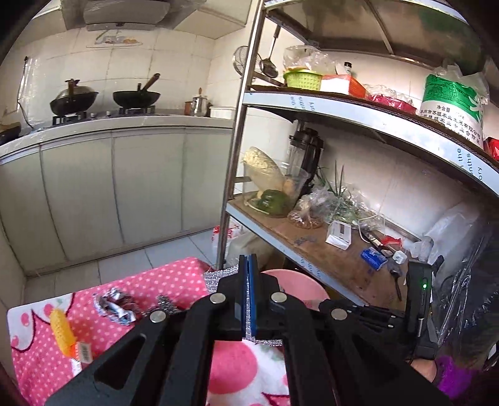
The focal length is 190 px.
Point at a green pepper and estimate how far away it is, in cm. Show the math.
Position in the image: (274, 202)
Edges: (261, 196), (289, 209)
Size in pixels = √((289 − 261)² + (209 − 196)²) = 31 px
True size ≈ 10.1 cm
Depth = focal length × true size ÷ size in pixels = 190 × 10.1 ÷ 31 = 61.9 cm
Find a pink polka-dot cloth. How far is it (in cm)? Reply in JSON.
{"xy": [248, 372], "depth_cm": 22.0}
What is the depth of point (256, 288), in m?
0.089
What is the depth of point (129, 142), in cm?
74.4
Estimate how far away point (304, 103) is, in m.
0.393
